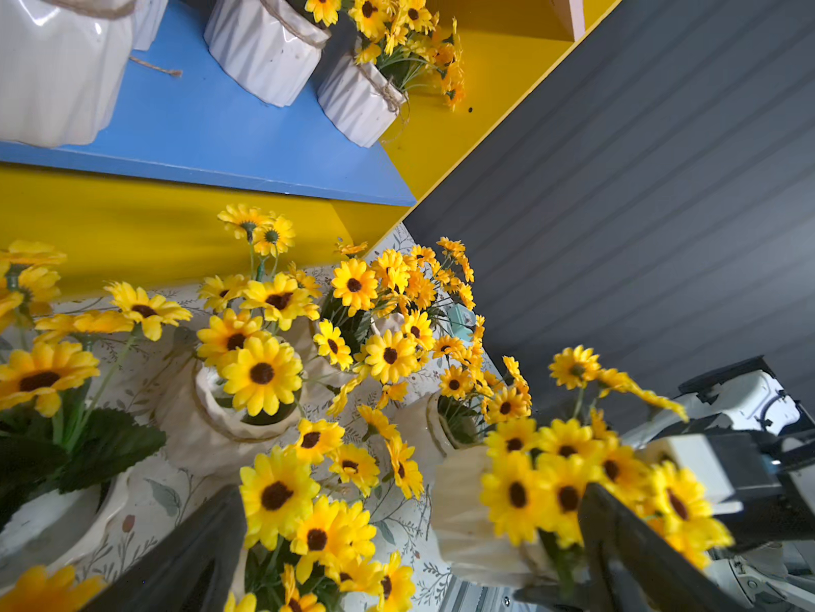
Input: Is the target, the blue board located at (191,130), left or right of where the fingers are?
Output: left
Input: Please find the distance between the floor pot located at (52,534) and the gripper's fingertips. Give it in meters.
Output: approximately 0.185 m
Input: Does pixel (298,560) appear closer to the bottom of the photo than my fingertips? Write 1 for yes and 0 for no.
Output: 1
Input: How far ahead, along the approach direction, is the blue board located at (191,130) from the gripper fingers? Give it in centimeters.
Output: approximately 20.9 cm
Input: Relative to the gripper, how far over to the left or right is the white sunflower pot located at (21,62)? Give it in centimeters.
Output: 15.3 cm left
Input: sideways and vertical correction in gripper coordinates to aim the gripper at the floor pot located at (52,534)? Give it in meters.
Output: 0.167 m left and 0.073 m down
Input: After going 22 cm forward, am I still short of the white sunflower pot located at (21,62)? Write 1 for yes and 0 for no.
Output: 0
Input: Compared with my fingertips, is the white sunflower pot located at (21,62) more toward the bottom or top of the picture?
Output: top
